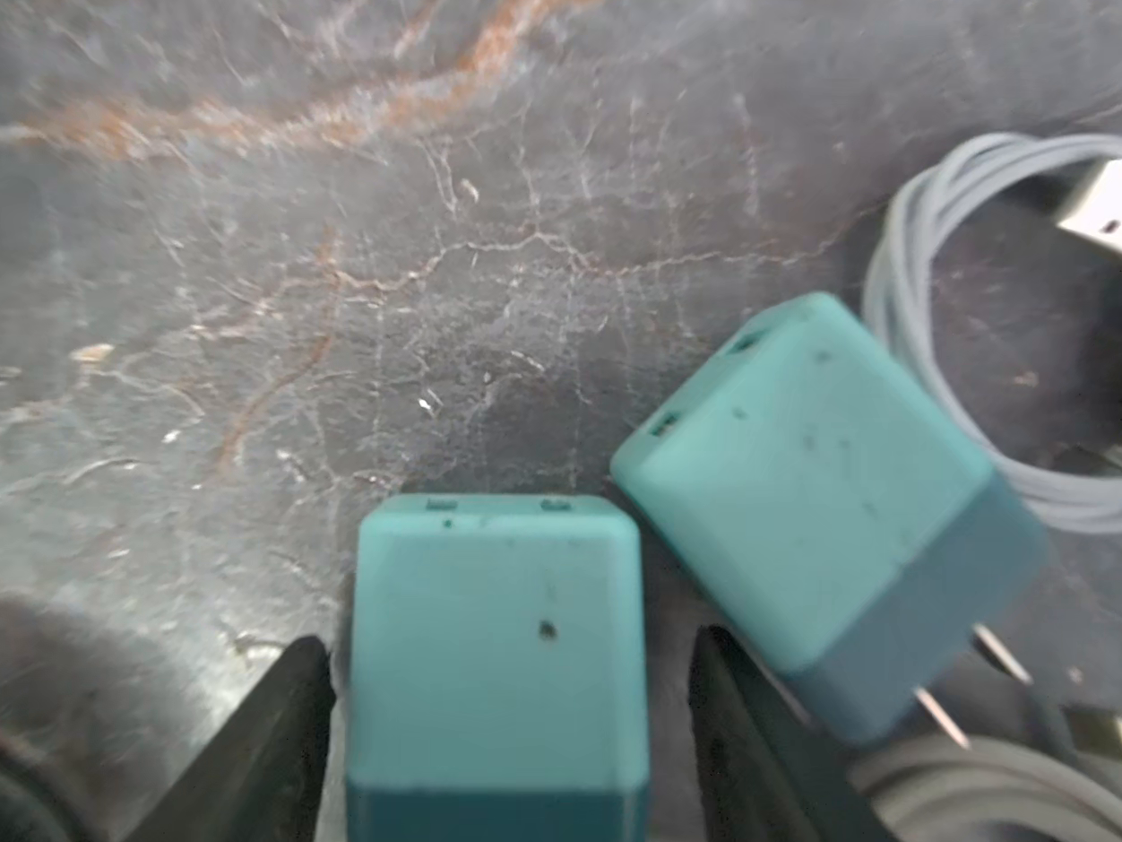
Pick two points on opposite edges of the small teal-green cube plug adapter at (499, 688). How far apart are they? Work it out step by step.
Actual size ≈ 4.1 cm
Edge pixels: (343, 688), (645, 688)
Apparent size = 645 − 343 = 302 px
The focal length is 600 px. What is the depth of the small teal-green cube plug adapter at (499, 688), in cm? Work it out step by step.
Depth = focal length × actual size ÷ apparent size = 600 × 4.1 ÷ 302 = 8.1 cm
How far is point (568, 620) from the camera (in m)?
0.081
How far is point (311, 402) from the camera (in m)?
0.109
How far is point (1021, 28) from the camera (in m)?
0.116
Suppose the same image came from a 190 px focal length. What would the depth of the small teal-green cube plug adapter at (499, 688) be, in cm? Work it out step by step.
Depth = focal length × actual size ÷ apparent size = 190 × 4.1 ÷ 302 = 2.6 cm
